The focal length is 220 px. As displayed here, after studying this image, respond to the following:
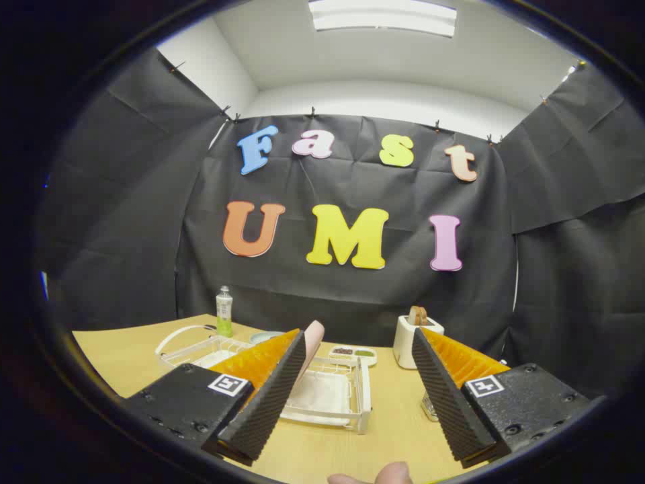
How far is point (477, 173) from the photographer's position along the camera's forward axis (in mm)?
895

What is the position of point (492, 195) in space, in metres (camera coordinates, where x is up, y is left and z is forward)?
(0.292, -0.859, 0.836)

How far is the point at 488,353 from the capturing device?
65.2cm

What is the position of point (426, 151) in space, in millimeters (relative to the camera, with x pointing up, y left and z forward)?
(578, -540, 987)

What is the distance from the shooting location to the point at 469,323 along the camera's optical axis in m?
0.734

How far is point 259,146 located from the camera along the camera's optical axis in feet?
3.496

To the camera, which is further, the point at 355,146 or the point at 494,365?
the point at 355,146

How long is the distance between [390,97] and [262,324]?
1.770 meters

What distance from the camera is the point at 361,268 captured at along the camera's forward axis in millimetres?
877

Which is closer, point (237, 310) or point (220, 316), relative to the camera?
point (220, 316)

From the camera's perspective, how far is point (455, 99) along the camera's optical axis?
107.9cm

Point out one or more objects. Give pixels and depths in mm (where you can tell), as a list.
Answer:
- pink plate (312,339)
- white toaster (406,337): 509 mm
- white dish rack (336,396): 338 mm
- white basket (195,346): 390 mm
- wooden table (128,356)
- green bottle (224,310): 642 mm

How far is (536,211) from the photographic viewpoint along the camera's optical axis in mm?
599

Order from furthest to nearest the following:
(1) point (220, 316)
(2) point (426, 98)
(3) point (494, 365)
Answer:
(2) point (426, 98) > (1) point (220, 316) > (3) point (494, 365)

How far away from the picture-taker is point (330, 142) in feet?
3.397

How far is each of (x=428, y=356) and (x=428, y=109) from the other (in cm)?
163.7

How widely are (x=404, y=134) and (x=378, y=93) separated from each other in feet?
1.860

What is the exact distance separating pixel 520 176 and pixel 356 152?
0.892 meters
